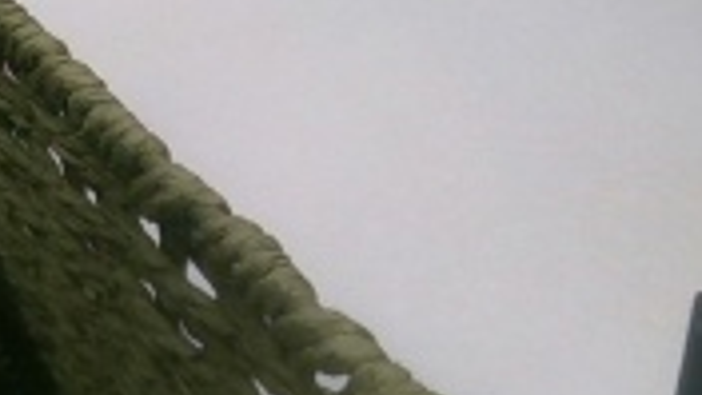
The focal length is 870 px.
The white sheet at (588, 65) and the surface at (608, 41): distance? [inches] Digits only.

0.8

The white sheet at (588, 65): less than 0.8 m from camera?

yes

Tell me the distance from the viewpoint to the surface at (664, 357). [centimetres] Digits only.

25.6

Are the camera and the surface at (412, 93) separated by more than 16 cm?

yes

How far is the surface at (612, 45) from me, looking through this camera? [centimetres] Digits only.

37.4

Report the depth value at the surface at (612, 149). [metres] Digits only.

0.325

